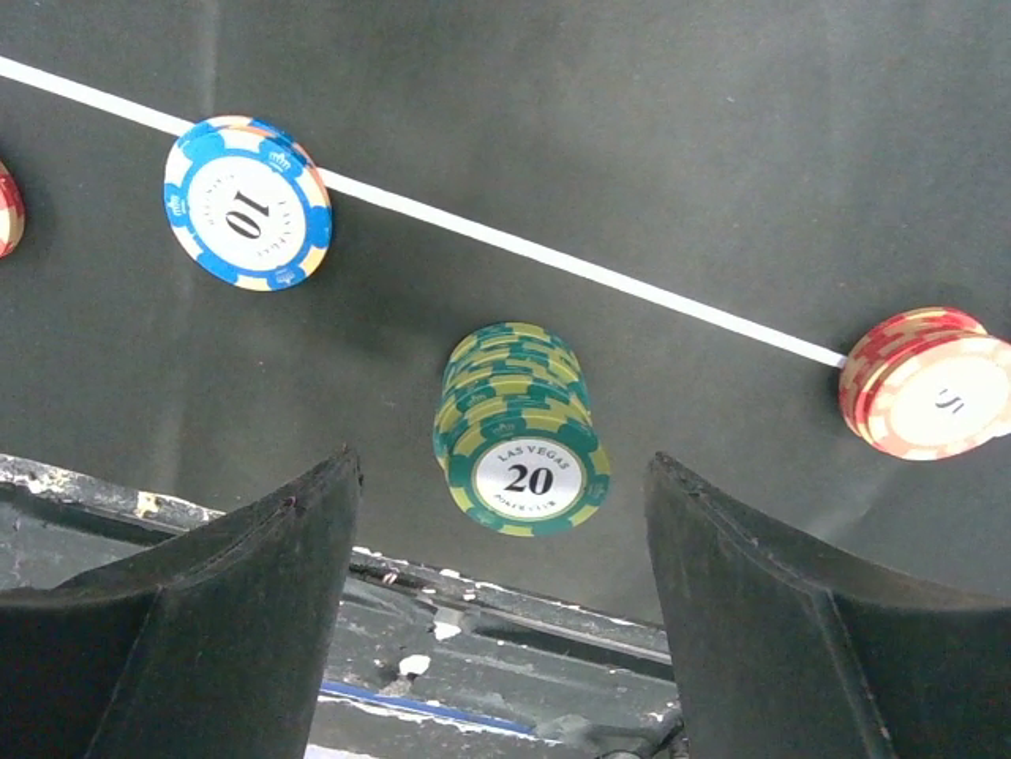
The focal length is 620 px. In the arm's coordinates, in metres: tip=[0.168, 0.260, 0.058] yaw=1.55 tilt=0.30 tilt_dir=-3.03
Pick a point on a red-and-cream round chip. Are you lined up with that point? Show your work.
Red-and-cream round chip: at (11, 206)
Spot straight below the gripper: (500, 468)
Gap right in the image ~ -0.123 m
Gap up in the image ~ 0.053 m
Image right, in the arm's axes = (cos(yaw), sin(yaw)) = (cos(1.55), sin(1.55)) = (0.021, 1.000)
Image up, in the arm's axes = (-sin(yaw), cos(yaw)) = (-1.000, 0.021)
Move = gap right * image right + gap up * image up = -0.123 * (0.021, 1.000) + 0.053 * (-1.000, 0.021) = (-0.056, -0.122) m
Goal = tip + move = (0.168, 0.260) + (-0.056, -0.122) = (0.112, 0.138) m
Distance to move = sqrt((-0.056)**2 + (-0.122)**2) = 0.134 m
Lined up (within 0.02 m)? 0.134 >= 0.02, so no
